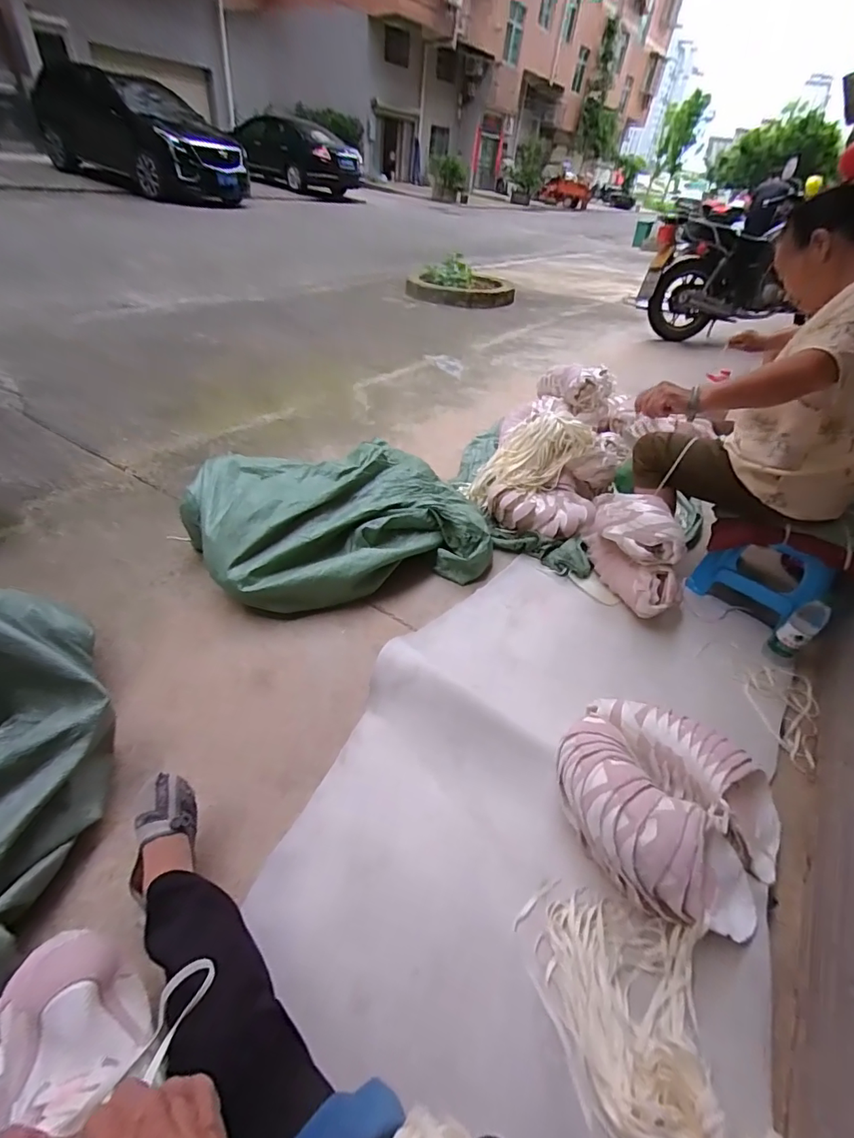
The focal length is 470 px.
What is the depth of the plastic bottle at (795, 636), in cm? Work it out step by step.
Edge pixels: (771, 654), (827, 604)
Real size ≈ 18.5 cm
Size in the image = √((827 − 771)² + (654 − 604)²) = 75 px
Depth = focal length × real size ÷ size in the image = 470 × 18.5 ÷ 75 = 115.9 cm
